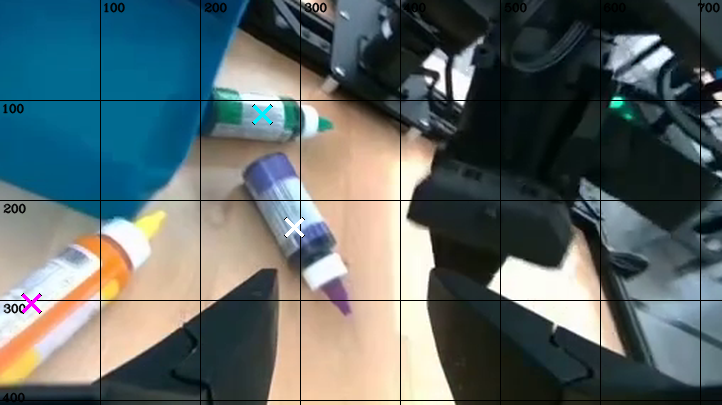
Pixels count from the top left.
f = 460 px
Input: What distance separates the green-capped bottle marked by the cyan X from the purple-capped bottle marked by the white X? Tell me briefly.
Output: Best guess: 9.3 centimetres.
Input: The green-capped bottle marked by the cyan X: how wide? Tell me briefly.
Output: Around 3.5 centimetres, I'd say.
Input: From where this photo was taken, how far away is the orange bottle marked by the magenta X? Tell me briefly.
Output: Maybe 19.3 centimetres.
